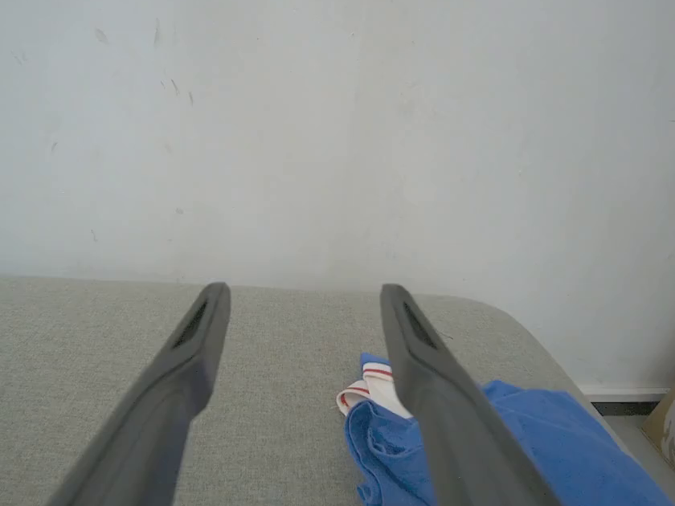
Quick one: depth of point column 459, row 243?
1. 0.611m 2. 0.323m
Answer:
1
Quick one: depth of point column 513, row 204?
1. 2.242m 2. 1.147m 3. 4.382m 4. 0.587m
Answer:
4
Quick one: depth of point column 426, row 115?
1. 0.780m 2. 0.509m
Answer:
2
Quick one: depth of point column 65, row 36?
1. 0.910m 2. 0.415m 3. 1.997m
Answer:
2
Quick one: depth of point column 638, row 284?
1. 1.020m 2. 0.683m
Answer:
2
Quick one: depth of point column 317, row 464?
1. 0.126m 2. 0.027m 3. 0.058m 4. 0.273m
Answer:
4
